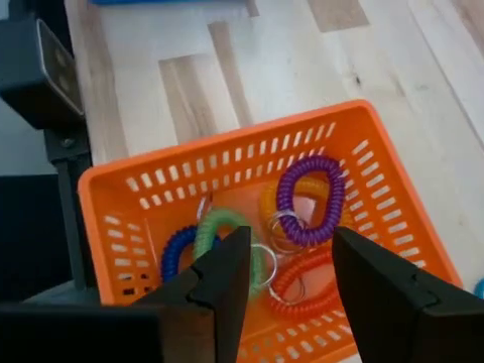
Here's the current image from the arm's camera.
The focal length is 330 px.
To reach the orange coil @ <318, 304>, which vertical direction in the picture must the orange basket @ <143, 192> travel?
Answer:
Down
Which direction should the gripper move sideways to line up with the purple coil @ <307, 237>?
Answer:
Right
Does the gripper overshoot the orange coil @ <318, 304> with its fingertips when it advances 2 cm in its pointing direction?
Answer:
Nope
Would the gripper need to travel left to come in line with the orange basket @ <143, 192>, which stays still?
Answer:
Yep
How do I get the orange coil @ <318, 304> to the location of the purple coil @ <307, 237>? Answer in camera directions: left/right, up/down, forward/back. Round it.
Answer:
Left 1 cm; up 4 cm; back 1 cm
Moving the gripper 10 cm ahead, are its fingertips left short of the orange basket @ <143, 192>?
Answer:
Nope
